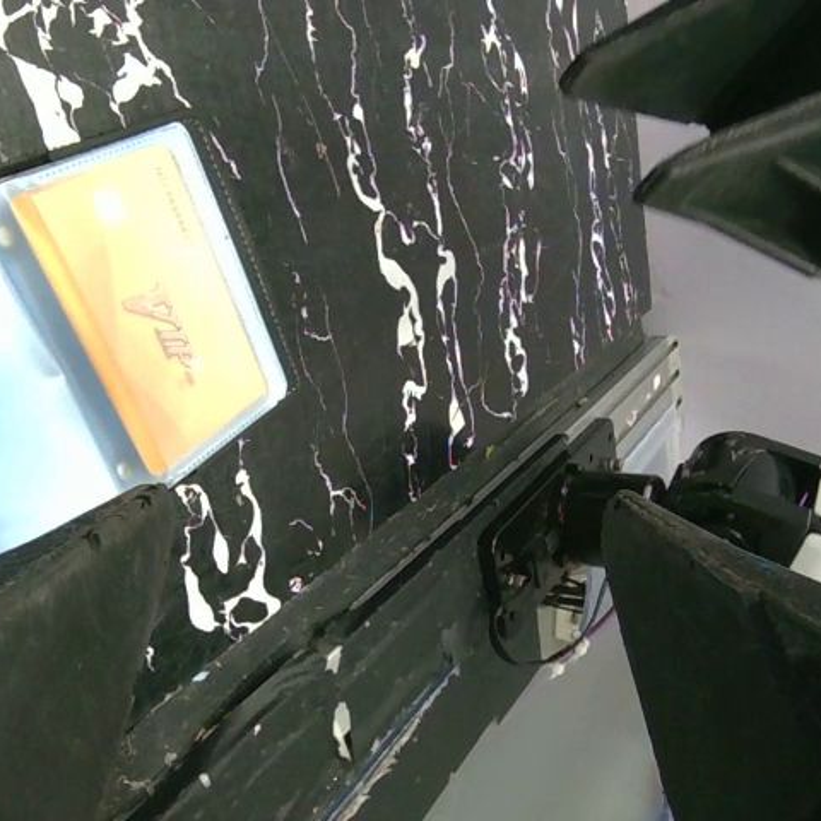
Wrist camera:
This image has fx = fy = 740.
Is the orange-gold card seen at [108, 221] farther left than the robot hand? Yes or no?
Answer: yes
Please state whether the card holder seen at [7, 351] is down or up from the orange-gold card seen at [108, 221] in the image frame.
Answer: down
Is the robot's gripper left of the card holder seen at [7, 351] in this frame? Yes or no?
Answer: no
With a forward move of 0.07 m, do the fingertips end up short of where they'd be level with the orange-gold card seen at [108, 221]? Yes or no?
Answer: yes
